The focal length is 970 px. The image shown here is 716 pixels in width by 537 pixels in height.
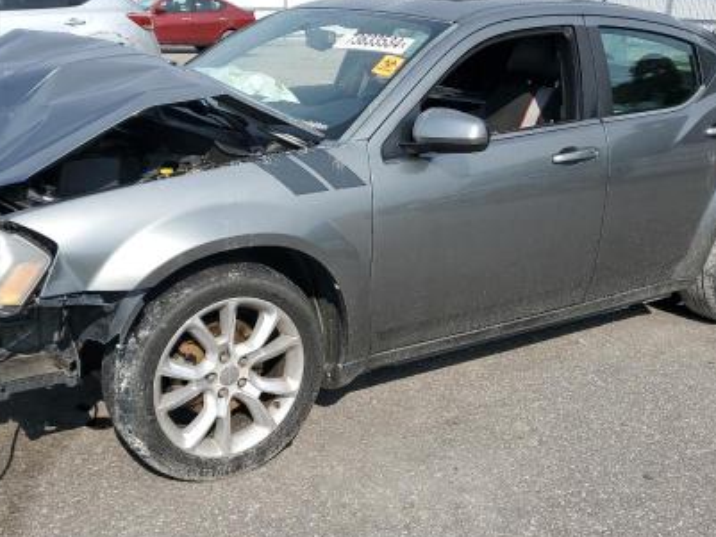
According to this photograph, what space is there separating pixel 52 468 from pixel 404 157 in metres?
1.75

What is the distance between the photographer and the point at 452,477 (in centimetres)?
362

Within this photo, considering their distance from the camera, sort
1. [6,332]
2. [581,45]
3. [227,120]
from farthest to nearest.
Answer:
[581,45]
[227,120]
[6,332]

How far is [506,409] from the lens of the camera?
4207 mm

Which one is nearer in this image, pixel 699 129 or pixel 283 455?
pixel 283 455

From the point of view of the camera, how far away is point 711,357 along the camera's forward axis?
4.96m

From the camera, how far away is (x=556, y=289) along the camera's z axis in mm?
4344

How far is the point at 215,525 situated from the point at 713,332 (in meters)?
3.23

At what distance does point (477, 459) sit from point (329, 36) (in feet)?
6.59

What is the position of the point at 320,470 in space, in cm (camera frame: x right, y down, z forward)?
(-14, 75, 360)

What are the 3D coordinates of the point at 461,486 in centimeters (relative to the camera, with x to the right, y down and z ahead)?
(38, 79, 355)

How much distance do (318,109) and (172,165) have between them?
665 millimetres

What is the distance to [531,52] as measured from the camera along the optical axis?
14.7ft

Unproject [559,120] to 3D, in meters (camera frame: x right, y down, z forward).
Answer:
(0.90, -0.66, 4.35)

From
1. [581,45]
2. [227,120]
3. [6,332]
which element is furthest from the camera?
[581,45]

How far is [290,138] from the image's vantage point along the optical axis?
3643mm

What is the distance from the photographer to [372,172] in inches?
143

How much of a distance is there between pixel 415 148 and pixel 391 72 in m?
0.41

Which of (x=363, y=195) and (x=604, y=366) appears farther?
(x=604, y=366)

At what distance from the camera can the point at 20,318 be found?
3058 millimetres

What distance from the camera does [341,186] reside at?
3.55 meters

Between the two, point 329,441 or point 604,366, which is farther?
point 604,366

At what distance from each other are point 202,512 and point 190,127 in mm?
1469
